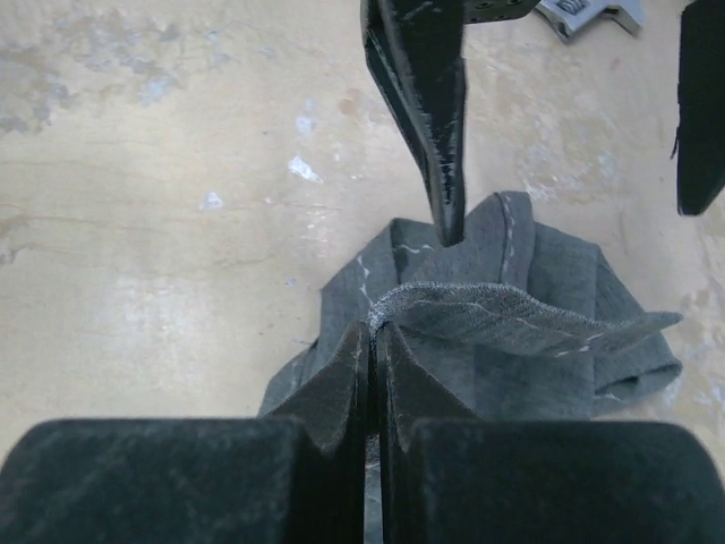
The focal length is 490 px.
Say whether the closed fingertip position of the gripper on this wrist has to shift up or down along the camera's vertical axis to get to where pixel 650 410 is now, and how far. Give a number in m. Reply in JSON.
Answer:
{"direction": "down", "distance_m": 0.073}

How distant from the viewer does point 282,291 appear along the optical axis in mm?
340

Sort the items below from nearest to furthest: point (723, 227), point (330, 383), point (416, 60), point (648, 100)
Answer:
point (330, 383)
point (416, 60)
point (723, 227)
point (648, 100)

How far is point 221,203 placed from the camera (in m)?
0.36

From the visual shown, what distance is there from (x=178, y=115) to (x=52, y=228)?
122 mm

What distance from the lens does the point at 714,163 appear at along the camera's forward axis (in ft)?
0.56

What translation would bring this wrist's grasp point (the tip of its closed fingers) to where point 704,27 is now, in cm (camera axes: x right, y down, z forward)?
(11.7, -10.4, 2.0)

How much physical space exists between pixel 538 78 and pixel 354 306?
0.24m

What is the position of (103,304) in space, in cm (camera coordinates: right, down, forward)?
(-17.7, 2.2, 34.0)

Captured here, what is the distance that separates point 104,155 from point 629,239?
39.0 centimetres

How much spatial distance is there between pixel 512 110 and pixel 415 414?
35.1 centimetres

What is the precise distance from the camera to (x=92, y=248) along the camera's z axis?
0.35 m

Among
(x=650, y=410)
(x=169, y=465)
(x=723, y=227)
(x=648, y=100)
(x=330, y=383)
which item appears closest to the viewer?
(x=169, y=465)

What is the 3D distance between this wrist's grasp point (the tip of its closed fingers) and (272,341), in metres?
0.19

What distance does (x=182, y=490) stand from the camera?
0.03m

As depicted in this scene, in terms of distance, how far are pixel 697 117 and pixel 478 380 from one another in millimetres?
186

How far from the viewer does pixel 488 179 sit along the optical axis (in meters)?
0.36

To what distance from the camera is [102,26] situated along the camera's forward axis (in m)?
0.41

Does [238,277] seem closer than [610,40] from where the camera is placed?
Yes

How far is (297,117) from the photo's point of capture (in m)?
0.38

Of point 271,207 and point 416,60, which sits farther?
point 271,207

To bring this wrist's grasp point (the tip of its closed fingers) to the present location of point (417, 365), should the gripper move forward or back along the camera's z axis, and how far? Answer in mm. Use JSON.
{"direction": "back", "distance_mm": 45}

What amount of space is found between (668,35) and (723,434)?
1.031 ft

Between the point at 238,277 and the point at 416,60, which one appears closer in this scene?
the point at 416,60

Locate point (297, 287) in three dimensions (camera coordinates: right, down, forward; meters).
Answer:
(-0.045, 0.011, 0.341)

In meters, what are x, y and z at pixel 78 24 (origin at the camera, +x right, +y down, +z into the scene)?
(-0.231, -0.201, 0.407)

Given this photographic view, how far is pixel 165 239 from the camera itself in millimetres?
353
